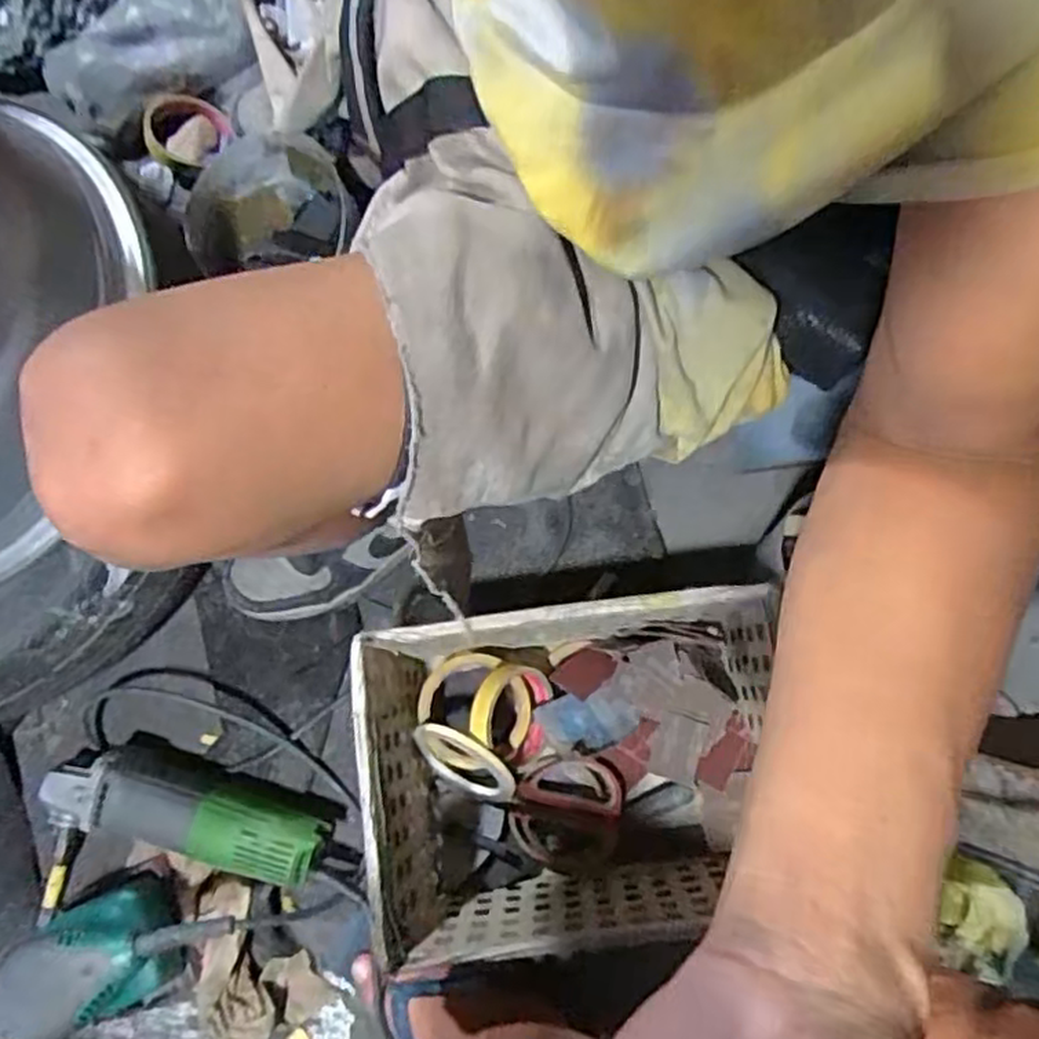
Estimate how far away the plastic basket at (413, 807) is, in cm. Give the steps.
Edge pixels: (353, 735), (759, 735)
Physical size ≈ 33.4 cm
Apparent size = 759 − 353 = 406 px
Focal length ≈ 790 px
Depth = focal length × physical size ÷ apparent size = 790 × 33.4 ÷ 406 = 65.0 cm
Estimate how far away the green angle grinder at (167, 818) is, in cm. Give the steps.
Edge pixels: (48, 772), (323, 847)
Physical size ≈ 24.7 cm
Apparent size = √((323 − 48)² + (847 − 772)²) = 285 px
Depth = focal length × physical size ÷ apparent size = 790 × 24.7 ÷ 285 = 68.5 cm
